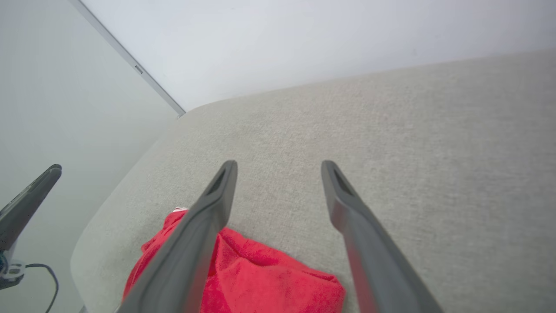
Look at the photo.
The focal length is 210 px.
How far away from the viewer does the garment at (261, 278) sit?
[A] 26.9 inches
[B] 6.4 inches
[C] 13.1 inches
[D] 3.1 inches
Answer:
B
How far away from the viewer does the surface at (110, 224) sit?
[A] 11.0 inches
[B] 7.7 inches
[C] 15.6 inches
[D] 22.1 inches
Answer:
C
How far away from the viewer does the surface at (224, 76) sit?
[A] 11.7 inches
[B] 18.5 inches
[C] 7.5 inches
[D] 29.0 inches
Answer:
D
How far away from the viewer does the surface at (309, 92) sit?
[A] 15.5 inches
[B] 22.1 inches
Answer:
A
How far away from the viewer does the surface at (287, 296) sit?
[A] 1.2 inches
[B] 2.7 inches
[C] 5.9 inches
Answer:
C
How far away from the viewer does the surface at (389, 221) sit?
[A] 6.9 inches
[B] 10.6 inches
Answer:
A
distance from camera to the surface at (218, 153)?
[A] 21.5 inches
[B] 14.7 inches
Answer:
B
